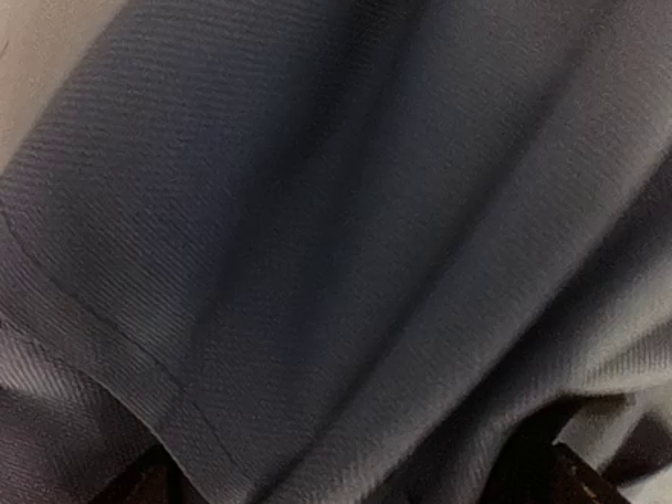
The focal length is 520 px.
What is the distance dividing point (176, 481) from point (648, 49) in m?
0.109

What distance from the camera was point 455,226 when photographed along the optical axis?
75mm

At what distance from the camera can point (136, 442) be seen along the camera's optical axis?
92mm

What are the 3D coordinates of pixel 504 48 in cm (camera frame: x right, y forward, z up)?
(2.5, 7.1, 3.0)

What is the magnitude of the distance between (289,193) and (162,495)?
0.190 ft

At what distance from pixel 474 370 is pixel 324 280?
27 millimetres

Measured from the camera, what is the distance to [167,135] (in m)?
0.077

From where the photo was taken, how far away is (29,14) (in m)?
0.082

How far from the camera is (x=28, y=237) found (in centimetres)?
7.9

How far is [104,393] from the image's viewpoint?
0.290ft

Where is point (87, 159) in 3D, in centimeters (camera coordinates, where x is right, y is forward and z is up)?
(-4.1, 7.8, 1.4)

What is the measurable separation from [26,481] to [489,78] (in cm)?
11.6

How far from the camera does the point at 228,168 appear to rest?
8.0cm

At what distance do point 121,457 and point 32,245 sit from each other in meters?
0.044

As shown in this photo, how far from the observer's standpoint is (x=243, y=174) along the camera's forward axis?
0.080m

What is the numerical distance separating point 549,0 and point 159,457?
0.337 feet

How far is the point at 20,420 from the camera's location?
0.087m

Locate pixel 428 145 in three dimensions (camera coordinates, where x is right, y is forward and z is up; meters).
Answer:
(0.014, 0.075, 0.016)
